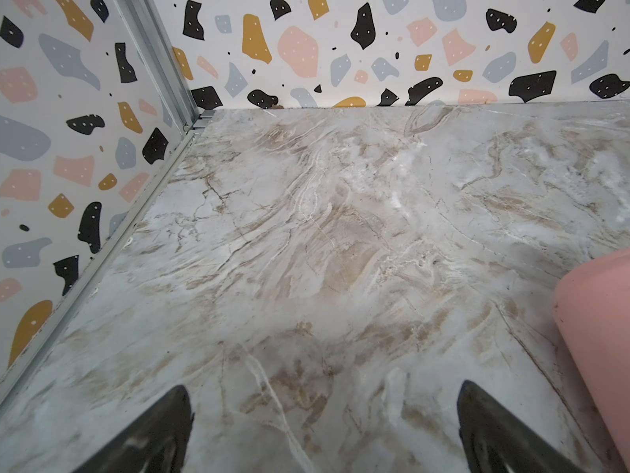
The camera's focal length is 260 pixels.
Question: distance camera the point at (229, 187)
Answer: 301 mm.

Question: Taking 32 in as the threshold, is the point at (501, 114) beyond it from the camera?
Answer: No.

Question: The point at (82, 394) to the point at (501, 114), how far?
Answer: 497 mm.

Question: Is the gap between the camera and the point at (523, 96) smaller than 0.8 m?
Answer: Yes.

